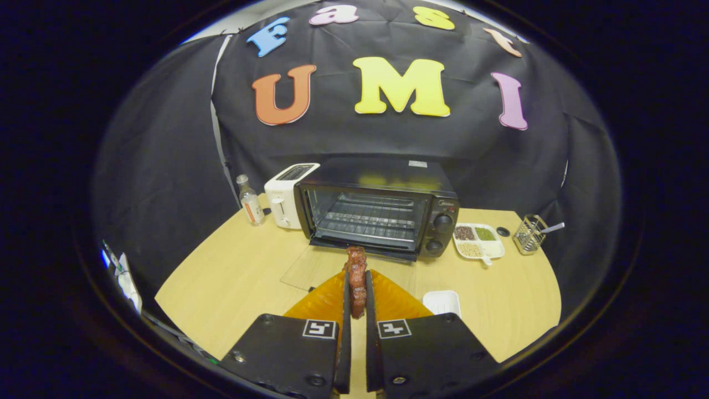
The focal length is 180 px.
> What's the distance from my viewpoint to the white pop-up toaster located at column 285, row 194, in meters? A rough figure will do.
0.46 m
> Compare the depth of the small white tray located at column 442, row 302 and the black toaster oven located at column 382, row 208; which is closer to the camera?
the small white tray
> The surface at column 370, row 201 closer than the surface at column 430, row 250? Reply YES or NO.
NO
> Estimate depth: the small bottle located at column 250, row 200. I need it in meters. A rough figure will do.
0.51 m
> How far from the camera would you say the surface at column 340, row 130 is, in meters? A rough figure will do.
0.65 m
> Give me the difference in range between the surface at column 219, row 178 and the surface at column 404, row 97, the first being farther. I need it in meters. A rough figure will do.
0.27 m
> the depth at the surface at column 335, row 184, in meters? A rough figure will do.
0.35 m
